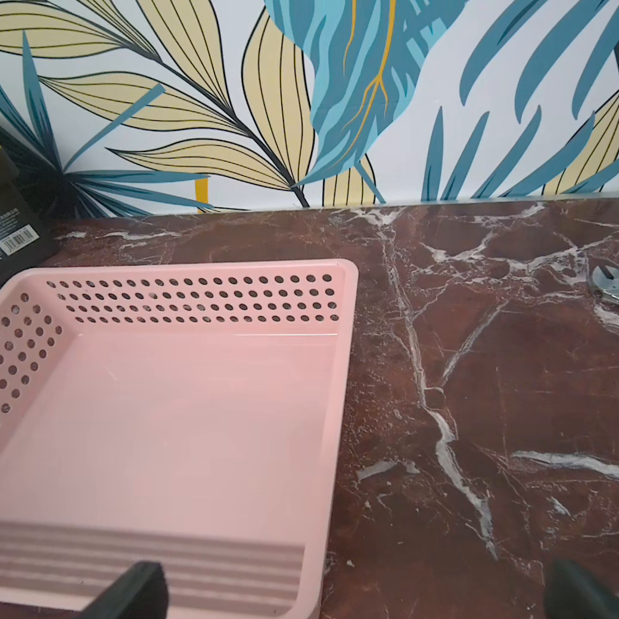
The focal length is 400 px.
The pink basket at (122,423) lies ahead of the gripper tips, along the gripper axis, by 9.5 inches.
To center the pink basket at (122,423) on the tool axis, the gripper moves 8.5 inches left and 5.2 inches down.
